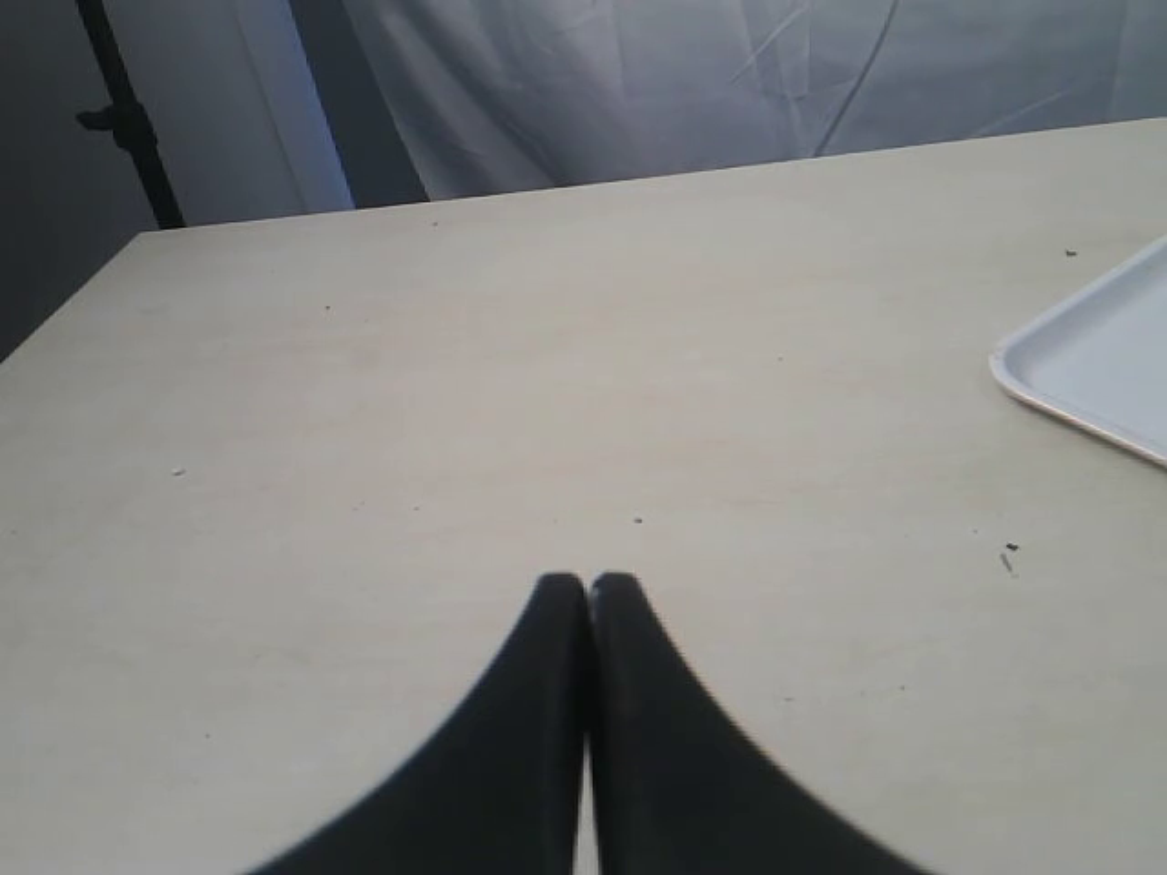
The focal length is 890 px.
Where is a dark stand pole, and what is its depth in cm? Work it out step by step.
Location: (128, 119)
Edges: (90, 130), (142, 108)
Span in the image = sqrt((142 - 90)^2 + (130 - 108)^2) = 56 px
Actual span ≈ 5.1 cm
Depth = focal length * actual span / span in the image = 890 * 5.1 / 56 = 81.1 cm
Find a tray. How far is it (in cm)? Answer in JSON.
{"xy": [1087, 363], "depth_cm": 41.1}
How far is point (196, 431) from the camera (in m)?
0.47
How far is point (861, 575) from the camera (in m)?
0.33
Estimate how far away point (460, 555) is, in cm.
36.9
